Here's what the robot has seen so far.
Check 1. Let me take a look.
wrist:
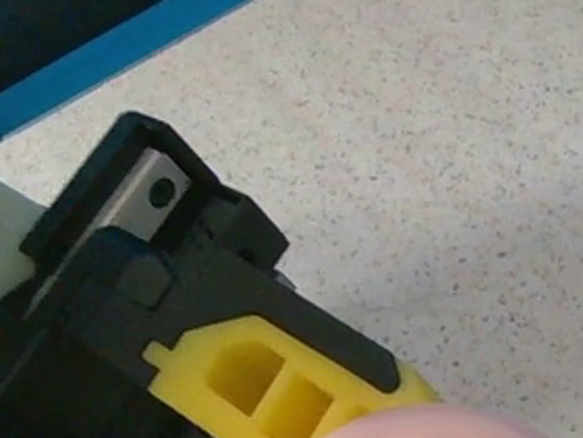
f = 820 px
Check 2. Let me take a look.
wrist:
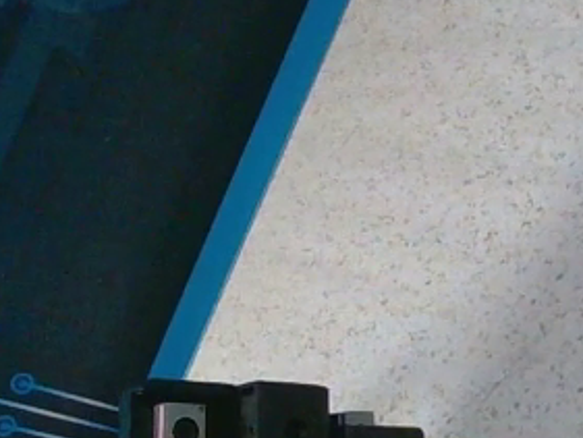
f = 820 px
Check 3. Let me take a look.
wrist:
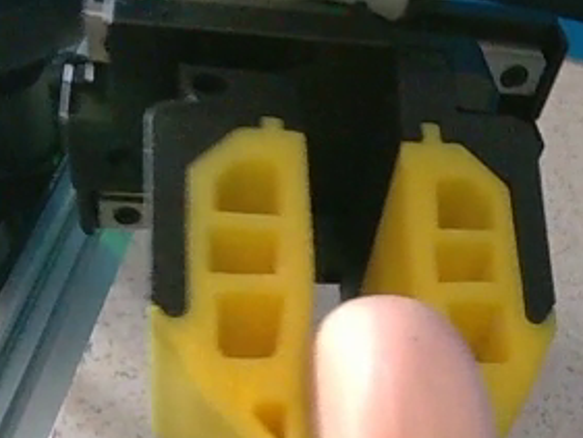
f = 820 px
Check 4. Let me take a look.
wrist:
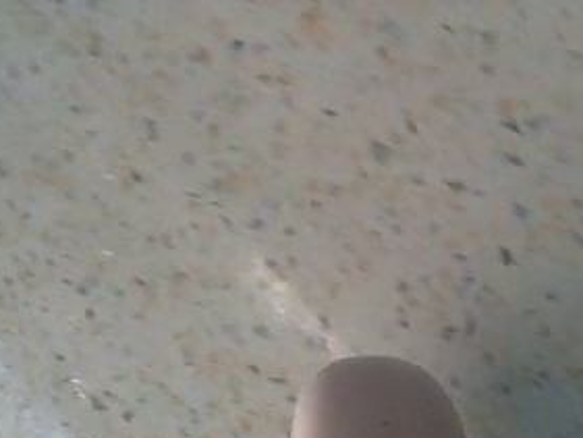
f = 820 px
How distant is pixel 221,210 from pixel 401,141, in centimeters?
4.2
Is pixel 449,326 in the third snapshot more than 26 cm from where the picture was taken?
no
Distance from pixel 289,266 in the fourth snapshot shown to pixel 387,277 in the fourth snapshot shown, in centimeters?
2.1
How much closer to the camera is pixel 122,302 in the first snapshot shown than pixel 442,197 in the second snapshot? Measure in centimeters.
35.5
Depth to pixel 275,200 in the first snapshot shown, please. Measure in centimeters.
45.4
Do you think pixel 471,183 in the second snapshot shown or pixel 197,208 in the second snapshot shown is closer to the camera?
pixel 471,183 in the second snapshot shown
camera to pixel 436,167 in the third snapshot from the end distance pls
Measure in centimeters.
50.5
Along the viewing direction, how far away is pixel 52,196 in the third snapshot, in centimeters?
48.2
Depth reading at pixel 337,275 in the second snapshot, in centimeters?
54.2
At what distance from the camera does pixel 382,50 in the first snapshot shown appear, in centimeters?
51.1
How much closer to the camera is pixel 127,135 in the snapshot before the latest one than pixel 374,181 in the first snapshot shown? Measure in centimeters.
27.0
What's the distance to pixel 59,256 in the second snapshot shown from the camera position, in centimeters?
67.2
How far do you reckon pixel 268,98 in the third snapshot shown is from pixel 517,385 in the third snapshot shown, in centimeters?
6.5
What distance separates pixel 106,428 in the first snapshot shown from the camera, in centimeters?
15.1
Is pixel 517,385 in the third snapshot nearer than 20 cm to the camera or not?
yes
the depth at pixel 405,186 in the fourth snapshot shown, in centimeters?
13.4
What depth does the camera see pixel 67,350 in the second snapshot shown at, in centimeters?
68.3
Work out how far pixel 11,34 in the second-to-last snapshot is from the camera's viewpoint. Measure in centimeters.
39.8
